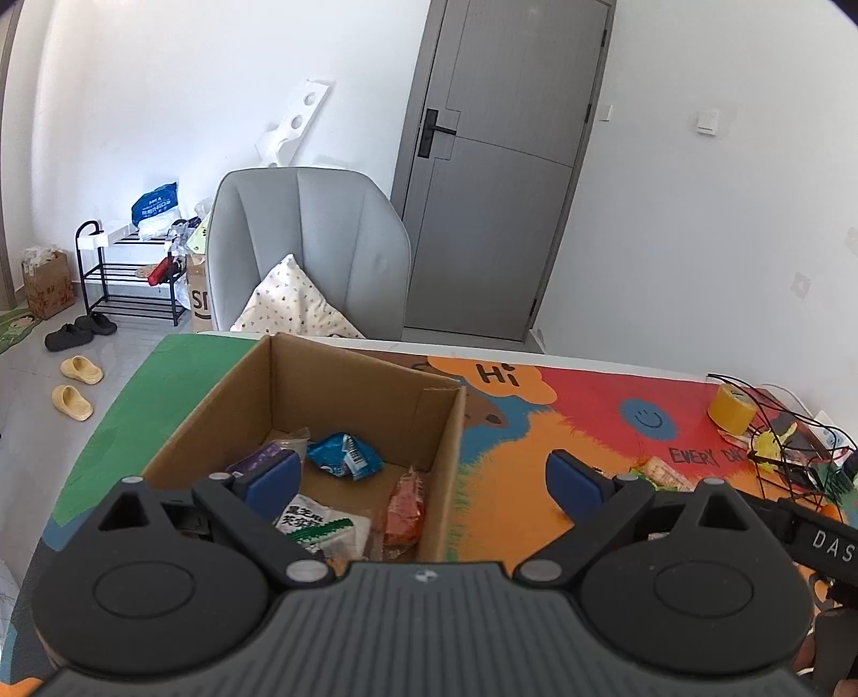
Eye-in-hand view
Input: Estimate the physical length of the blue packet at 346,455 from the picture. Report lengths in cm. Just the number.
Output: 5.1
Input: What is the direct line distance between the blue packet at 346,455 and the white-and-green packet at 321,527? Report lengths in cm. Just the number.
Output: 8.3
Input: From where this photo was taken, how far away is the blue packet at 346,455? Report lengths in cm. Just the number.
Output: 28.7
